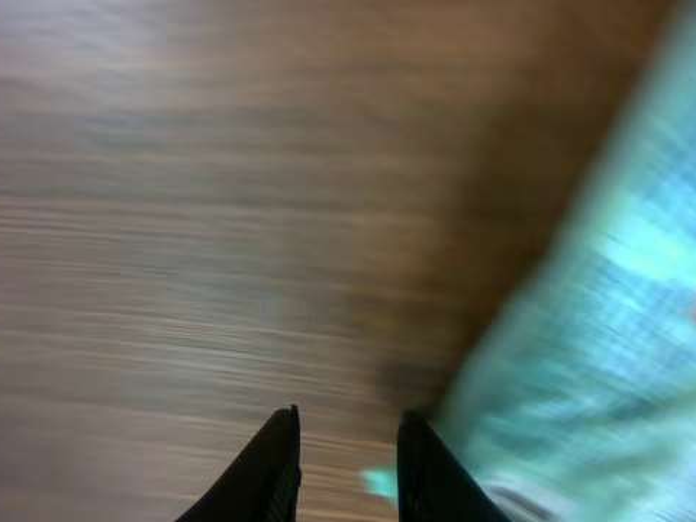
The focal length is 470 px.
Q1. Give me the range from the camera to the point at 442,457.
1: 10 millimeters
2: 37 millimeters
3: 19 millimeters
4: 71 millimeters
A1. 4

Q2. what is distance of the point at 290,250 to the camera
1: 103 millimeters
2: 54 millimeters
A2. 1

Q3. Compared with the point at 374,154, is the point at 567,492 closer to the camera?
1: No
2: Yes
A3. 1

